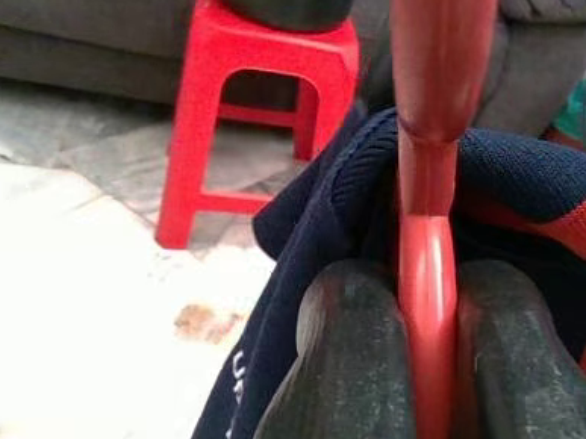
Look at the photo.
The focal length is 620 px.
Prompt: the depth at point (62, 152) (inches)?
Response: 49.9 inches

Prompt: what is distance of point (509, 215) to the camera
Use inches.
Response: 4.0 inches

Prompt: Which is further into the scene, point (341, 238) or point (170, 158)?
Response: point (170, 158)

Prompt: Looking at this photo, is point (498, 302) or point (262, 21) farther from where the picture was taken?
Response: point (262, 21)

Prompt: Where along the depth axis is point (495, 146), counting from the camera (inches)?
Response: 3.8 inches

